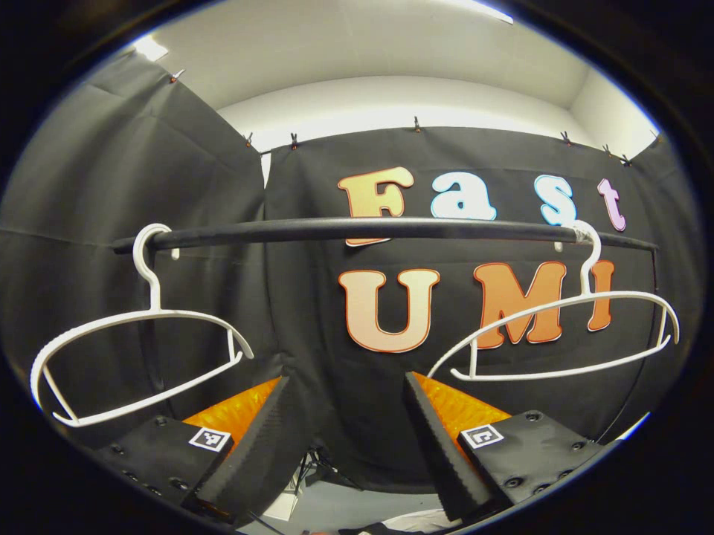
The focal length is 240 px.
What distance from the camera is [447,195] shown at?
750 millimetres

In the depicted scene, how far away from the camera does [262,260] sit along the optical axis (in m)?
0.867

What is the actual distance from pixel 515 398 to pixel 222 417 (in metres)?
0.932

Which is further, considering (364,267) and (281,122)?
(281,122)

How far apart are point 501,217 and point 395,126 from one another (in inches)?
24.08

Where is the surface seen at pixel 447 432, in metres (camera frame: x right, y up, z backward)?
(0.038, -0.076, -0.069)

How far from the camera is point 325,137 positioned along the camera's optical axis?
91.6 cm

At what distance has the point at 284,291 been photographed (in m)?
0.849

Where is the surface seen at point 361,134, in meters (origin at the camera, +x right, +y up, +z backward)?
(0.025, 0.647, -0.875)

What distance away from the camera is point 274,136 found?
3.206 feet

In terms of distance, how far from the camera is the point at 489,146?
0.723 metres

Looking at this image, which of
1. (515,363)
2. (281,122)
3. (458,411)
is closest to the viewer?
(458,411)

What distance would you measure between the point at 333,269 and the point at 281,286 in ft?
0.708

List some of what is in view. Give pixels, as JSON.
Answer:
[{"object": "black rail", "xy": [391, 226]}]

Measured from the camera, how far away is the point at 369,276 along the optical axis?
2.559ft

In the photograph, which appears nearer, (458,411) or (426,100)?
(458,411)

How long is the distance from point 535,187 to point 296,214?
94.7 centimetres

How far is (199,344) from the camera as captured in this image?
0.558m
